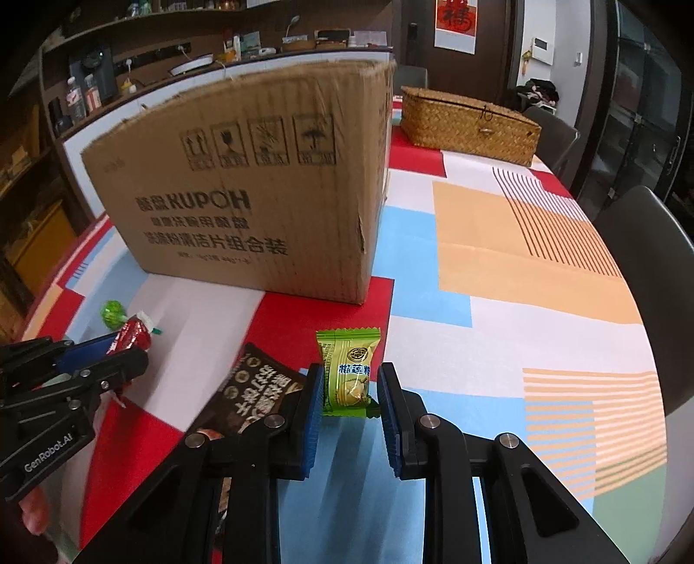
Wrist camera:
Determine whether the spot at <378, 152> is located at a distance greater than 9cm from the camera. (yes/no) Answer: Yes.
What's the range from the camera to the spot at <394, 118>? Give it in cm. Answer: Estimated at 51.4cm.
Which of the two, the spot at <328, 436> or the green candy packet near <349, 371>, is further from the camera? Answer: Farther: the spot at <328, 436>
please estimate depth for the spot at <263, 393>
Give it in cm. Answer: Close to 13.3cm.
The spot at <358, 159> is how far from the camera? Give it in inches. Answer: Roughly 3.9in.
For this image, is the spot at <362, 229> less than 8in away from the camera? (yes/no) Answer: Yes.
